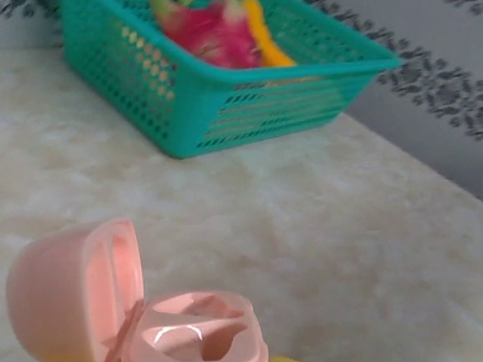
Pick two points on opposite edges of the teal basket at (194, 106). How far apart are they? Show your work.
Real size ≈ 34.1 cm
Edges: (64, 45), (366, 85)
Size in pixels = √((366 - 64)² + (85 - 45)²) = 305 px
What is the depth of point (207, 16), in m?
0.485
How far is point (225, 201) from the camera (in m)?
0.421
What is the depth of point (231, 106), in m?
0.416
